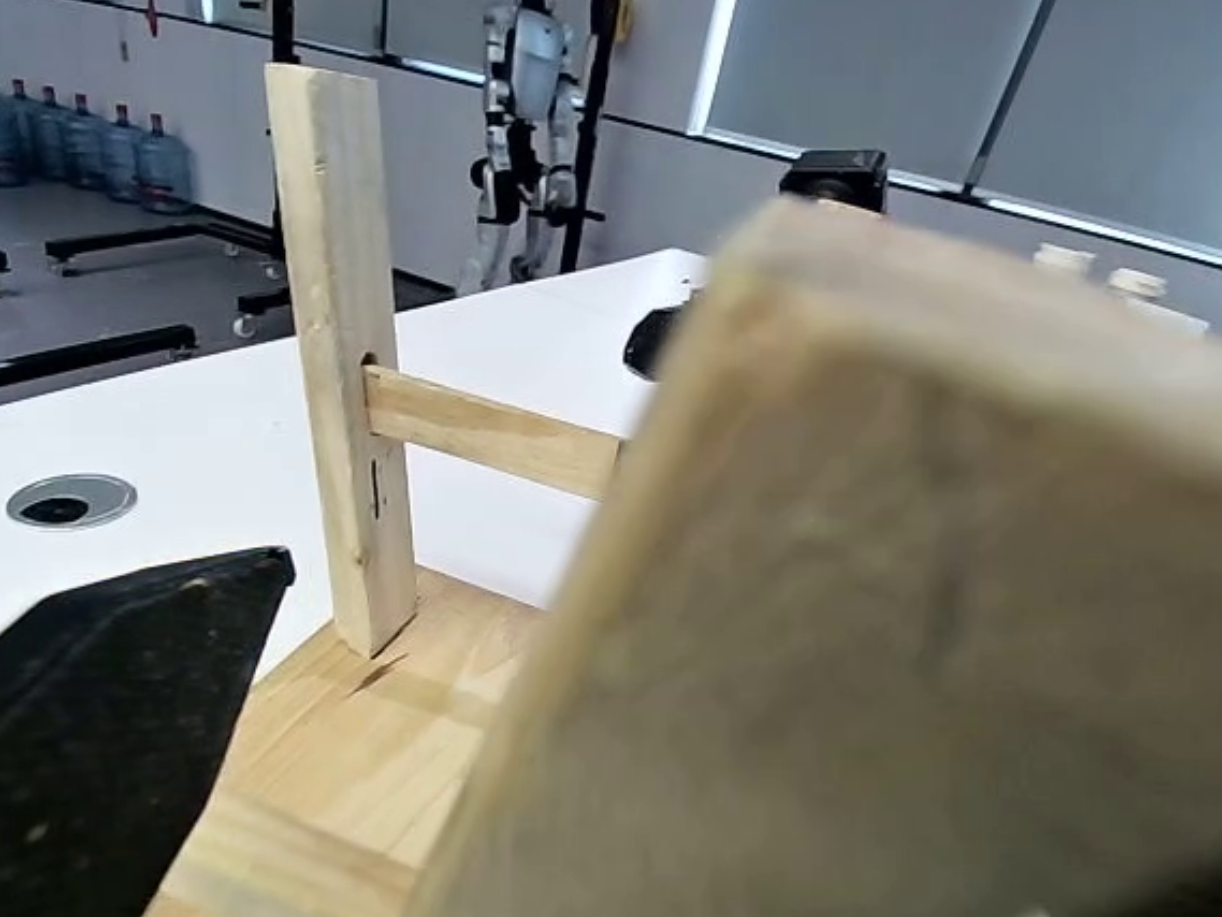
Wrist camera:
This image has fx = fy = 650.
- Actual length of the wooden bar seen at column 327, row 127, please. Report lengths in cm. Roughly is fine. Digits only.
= 21
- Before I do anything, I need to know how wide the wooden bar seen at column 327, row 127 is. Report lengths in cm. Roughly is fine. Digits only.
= 3
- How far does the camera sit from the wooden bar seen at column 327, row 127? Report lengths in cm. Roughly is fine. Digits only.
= 20
